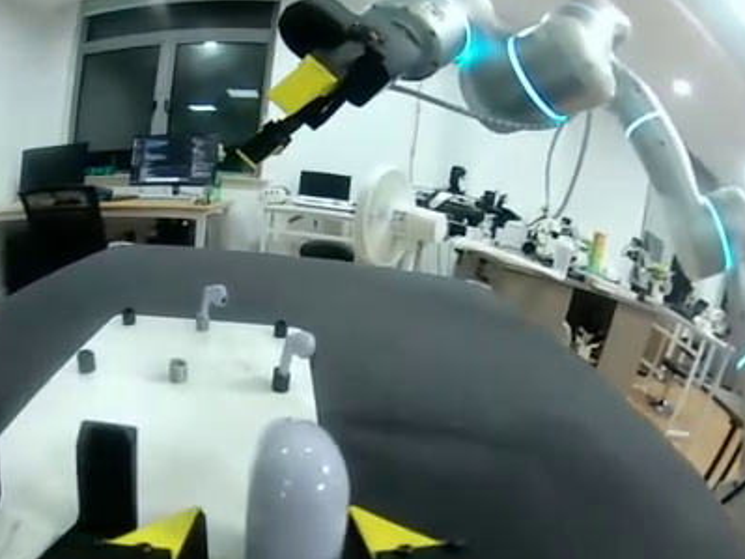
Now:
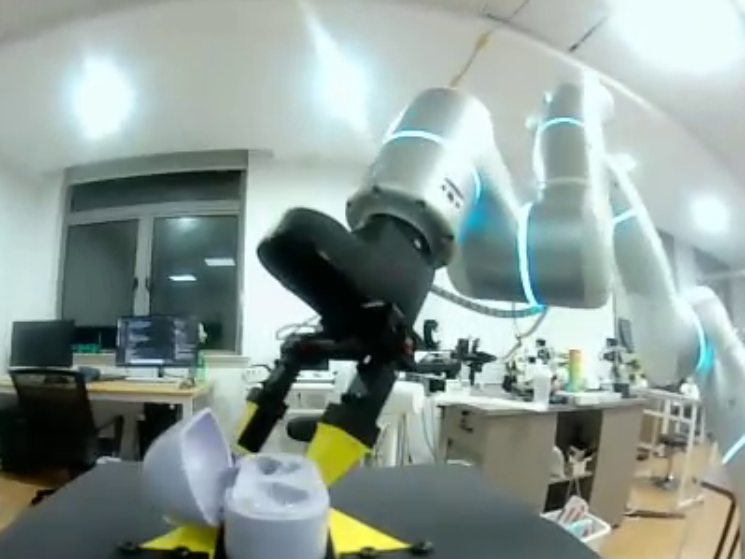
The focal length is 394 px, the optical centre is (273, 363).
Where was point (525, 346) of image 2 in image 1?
[550, 221]
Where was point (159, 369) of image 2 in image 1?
[174, 187]
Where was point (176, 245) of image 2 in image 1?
[199, 71]
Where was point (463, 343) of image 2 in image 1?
[490, 195]
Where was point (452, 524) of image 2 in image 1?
[474, 325]
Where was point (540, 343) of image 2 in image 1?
[565, 221]
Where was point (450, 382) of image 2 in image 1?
[471, 229]
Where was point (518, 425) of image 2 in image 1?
[533, 287]
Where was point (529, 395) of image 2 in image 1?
[548, 262]
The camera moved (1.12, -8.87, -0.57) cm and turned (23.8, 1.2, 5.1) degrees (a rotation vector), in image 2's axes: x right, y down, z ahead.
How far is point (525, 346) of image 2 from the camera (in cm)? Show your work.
In image 1: (550, 221)
Lens distortion: too large to triangulate
Depth ≈ 223.1 cm
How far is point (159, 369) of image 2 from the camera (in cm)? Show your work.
In image 1: (174, 187)
Lens distortion: too large to triangulate
Depth ≈ 248.7 cm
